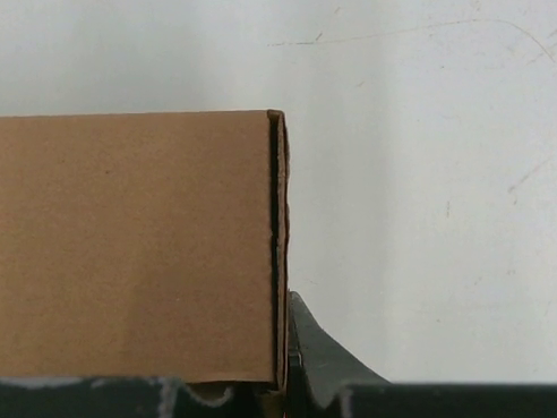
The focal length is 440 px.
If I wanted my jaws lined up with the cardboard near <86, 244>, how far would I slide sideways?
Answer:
Left 36 millimetres.
